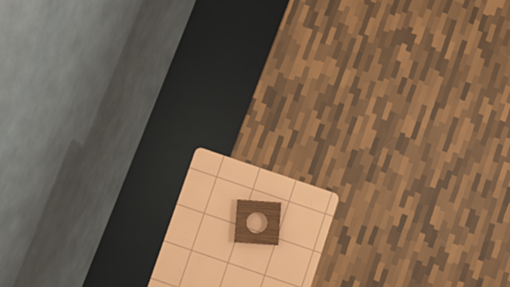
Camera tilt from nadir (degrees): 5
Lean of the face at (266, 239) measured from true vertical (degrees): 90
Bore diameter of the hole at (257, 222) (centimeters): 3.1
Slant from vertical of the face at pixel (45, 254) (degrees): 0
